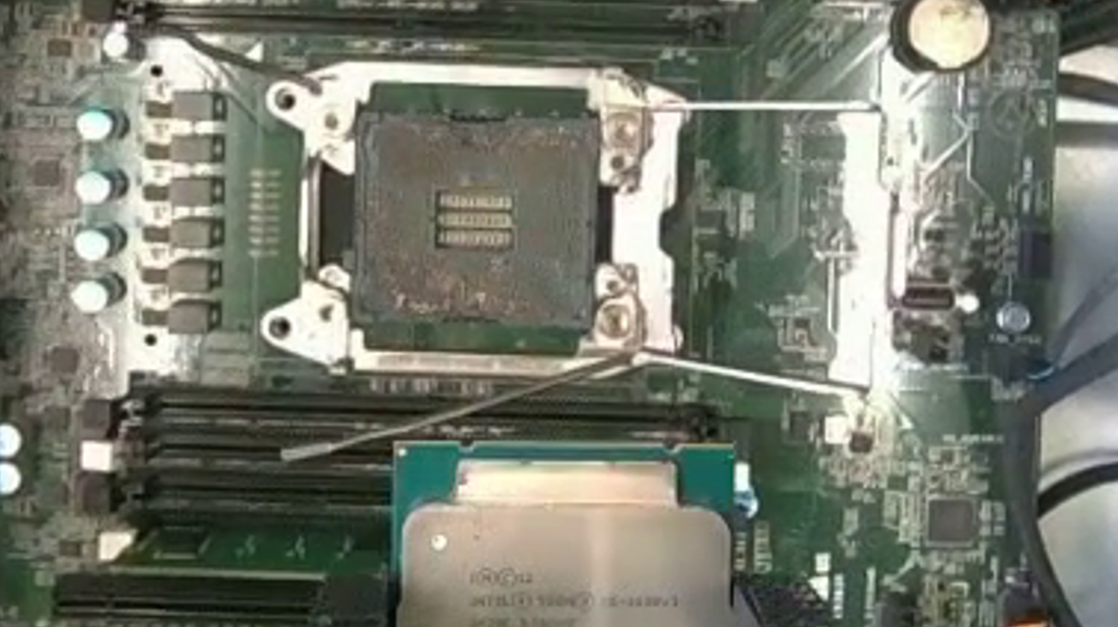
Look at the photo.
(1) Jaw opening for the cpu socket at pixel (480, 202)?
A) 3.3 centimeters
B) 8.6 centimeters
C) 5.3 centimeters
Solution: B
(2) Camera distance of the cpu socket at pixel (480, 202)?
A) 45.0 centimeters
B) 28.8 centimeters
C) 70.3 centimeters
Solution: B
